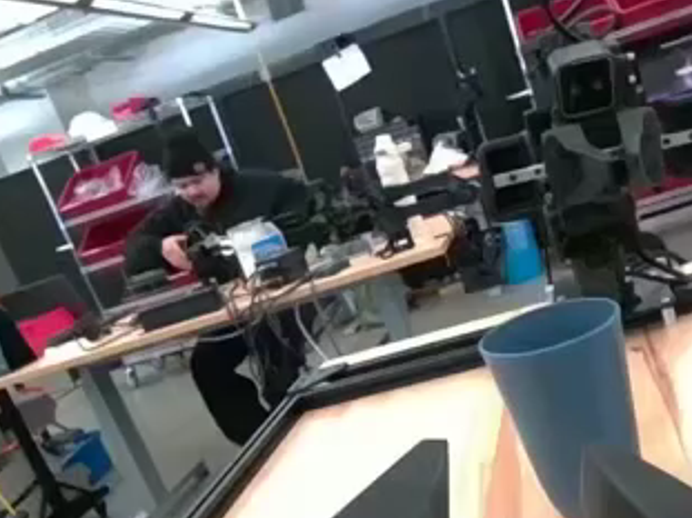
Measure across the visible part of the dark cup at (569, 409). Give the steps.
True span ≈ 7.1 cm
Opposite edges: (520, 432), (629, 382)
Apparent span = sqrt((629 - 520)^2 + (432 - 382)^2) = 120 px
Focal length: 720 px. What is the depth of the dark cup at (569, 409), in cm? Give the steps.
Depth = focal length * true span / apparent span = 720 * 7.1 / 120 = 42.6 cm
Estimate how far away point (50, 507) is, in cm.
305.7
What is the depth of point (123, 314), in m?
2.710
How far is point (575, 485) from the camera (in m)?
0.441
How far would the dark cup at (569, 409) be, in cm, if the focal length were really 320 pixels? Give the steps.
Depth = focal length * true span / apparent span = 320 * 7.1 / 120 = 18.9 cm
